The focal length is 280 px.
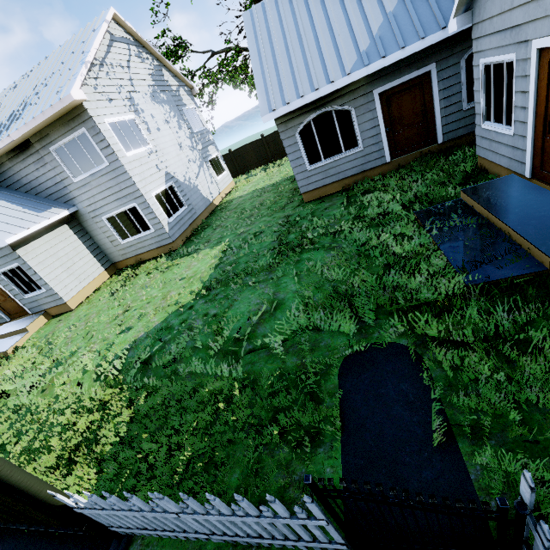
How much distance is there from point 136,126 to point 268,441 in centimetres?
1344

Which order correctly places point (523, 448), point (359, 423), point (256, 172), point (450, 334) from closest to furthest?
1. point (523, 448)
2. point (359, 423)
3. point (450, 334)
4. point (256, 172)

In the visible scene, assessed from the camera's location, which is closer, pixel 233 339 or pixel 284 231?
pixel 233 339

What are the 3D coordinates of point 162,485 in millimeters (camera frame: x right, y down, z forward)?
(-1563, 2940, 3832)

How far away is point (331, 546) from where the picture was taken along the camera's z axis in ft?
8.06

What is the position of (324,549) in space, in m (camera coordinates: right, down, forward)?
(0.47, 2.64, 2.64)

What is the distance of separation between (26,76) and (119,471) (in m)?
18.0

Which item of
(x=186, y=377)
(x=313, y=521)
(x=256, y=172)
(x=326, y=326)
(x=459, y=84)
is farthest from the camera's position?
(x=256, y=172)

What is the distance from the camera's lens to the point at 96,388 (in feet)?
20.8

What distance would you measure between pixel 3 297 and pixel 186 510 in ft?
46.3

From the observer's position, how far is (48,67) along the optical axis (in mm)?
12141

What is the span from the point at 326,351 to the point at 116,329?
6631mm

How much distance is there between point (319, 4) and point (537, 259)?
1008 cm

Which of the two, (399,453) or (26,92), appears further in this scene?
(26,92)

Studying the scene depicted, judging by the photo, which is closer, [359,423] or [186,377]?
[359,423]

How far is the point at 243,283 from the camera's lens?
293 inches

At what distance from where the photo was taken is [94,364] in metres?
6.79

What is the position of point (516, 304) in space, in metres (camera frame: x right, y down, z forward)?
(3.38, 0.41, 3.84)

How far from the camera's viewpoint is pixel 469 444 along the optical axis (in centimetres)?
287

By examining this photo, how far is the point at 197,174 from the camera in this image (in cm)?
1580

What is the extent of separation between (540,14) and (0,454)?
12.5 metres

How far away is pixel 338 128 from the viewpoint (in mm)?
9195

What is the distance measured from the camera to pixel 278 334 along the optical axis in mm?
5203
